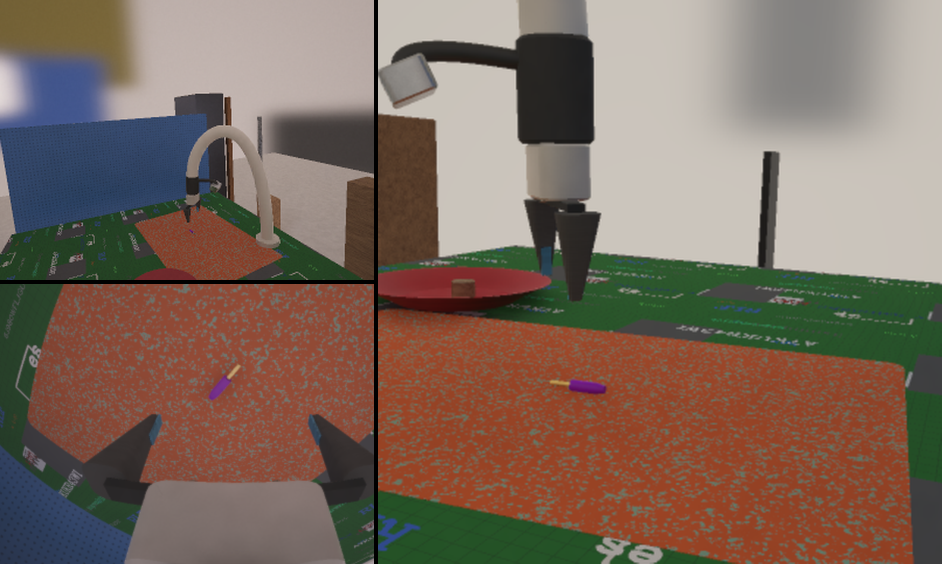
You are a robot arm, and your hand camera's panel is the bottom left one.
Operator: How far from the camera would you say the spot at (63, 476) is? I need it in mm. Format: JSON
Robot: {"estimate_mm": 397}
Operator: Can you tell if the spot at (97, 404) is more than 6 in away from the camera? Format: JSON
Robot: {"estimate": true}
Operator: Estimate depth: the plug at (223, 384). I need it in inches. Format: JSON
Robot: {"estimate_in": 8.9}
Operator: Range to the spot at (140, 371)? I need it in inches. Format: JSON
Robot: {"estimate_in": 9.5}
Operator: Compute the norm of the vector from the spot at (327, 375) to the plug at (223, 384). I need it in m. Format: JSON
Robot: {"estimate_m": 0.105}
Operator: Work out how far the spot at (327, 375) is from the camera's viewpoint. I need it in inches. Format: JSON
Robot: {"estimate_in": 8.3}
